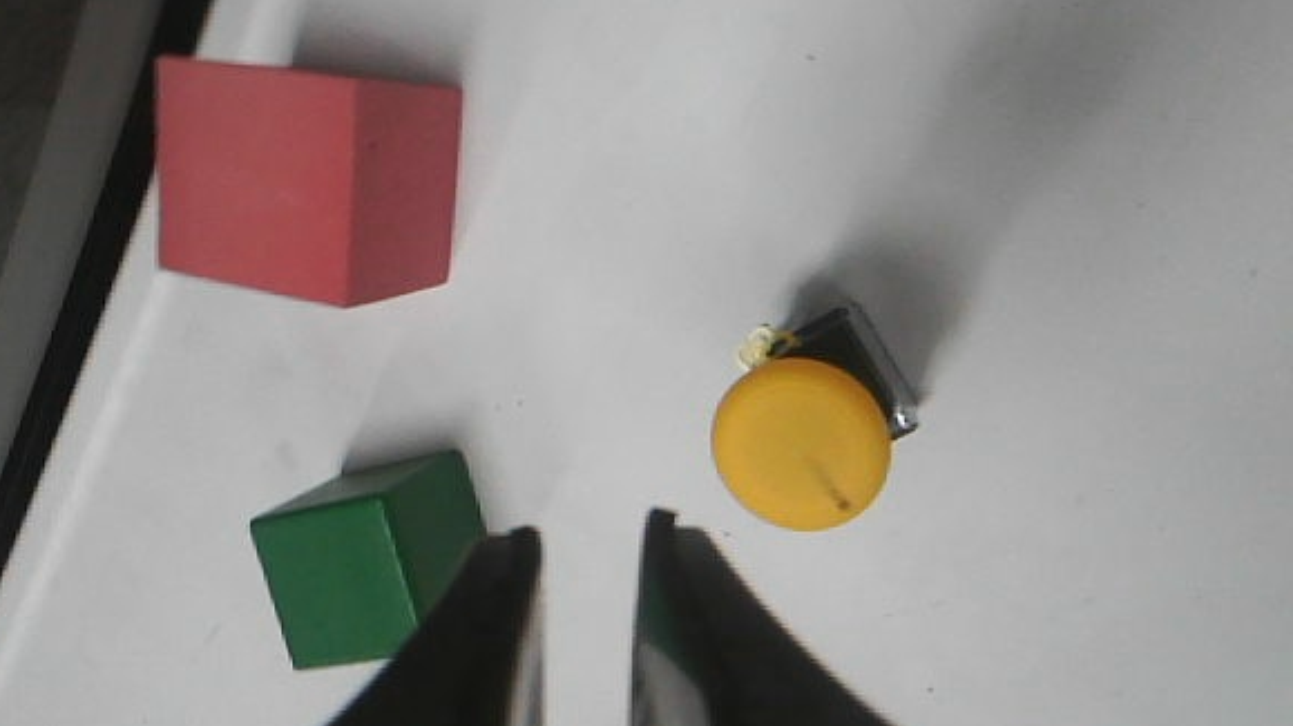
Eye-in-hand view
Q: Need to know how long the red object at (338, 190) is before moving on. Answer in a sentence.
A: Lengthwise, the red object at (338, 190) comes in at around 8.0 cm.
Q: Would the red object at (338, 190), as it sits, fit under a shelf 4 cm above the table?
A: No
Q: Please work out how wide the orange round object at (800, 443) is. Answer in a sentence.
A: The real-world width of the orange round object at (800, 443) is close to 3.7 cm.
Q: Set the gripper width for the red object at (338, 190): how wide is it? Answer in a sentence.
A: To fit around the red object at (338, 190), the fingers should spread 5.6 cm.
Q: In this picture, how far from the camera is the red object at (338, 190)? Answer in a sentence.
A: Looking through the camera, the red object at (338, 190) is about 27.6 cm away.
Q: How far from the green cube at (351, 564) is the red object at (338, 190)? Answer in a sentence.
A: The vector from the red object at (338, 190) to the green cube at (351, 564) has a length of 10.6 cm.
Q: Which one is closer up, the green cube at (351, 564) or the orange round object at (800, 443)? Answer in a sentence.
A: Out of the green cube at (351, 564) and the orange round object at (800, 443), closest to the camera is the orange round object.
